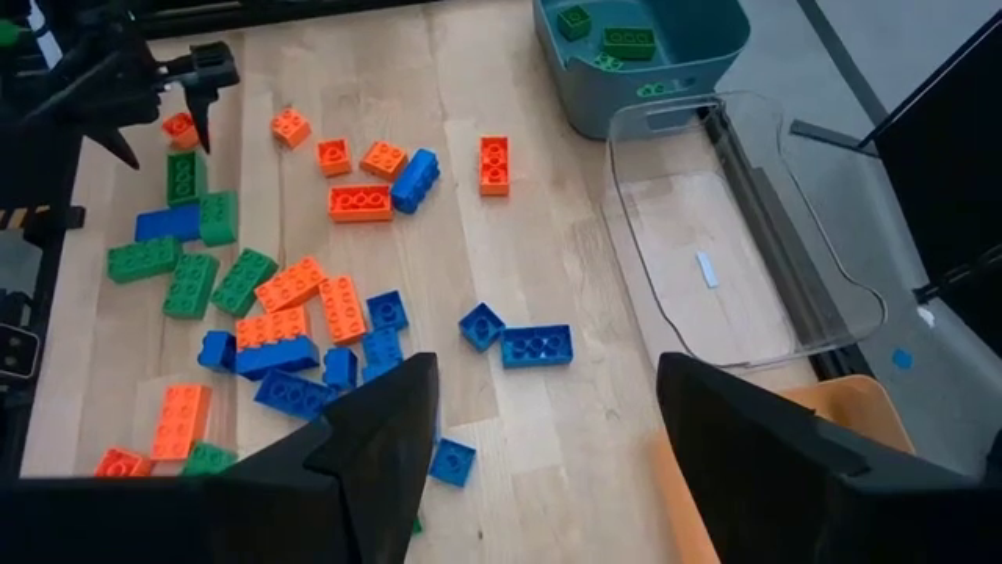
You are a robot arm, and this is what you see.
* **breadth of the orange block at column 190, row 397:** 3.7 cm
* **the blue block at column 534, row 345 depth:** 47.7 cm
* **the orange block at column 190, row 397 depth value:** 44.4 cm
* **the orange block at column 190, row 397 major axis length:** 6.3 cm
